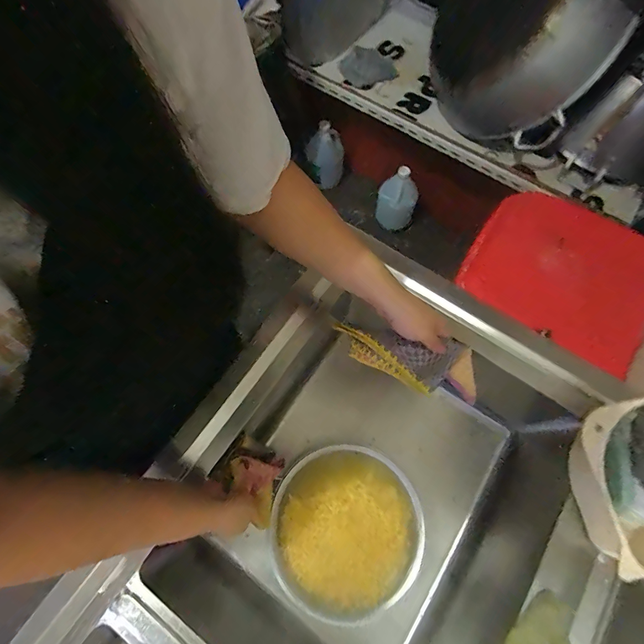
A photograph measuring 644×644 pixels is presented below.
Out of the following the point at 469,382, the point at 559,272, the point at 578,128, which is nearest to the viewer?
the point at 469,382

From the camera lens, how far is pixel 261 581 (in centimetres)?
62.5

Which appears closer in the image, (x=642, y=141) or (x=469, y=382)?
(x=469, y=382)

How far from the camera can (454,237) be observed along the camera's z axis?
1.376 m

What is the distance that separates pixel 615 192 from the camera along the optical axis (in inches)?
37.91

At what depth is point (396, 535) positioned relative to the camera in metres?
0.580

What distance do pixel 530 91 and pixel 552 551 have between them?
1.017 m

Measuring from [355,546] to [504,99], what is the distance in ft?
3.809

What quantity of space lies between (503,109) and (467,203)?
0.274m

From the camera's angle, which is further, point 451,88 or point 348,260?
point 451,88

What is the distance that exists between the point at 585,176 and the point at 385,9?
902 mm

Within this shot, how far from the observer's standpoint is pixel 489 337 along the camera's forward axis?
547 mm

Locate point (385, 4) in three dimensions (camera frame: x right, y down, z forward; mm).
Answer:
(221, -1106, 1251)

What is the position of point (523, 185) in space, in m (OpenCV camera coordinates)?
(0.581, -0.394, 1.037)

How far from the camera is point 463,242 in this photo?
1.363 meters

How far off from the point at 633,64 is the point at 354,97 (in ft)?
2.281

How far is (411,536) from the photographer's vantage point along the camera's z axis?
577 mm

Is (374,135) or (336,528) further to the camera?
(374,135)

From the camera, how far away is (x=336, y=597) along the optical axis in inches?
21.88

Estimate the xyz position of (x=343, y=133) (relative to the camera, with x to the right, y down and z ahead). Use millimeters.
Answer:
(83, -736, 1401)

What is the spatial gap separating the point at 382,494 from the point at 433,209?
3.589ft

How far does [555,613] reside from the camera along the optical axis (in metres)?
0.422

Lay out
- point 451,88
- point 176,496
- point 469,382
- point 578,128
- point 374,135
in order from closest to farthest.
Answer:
point 176,496, point 469,382, point 578,128, point 451,88, point 374,135
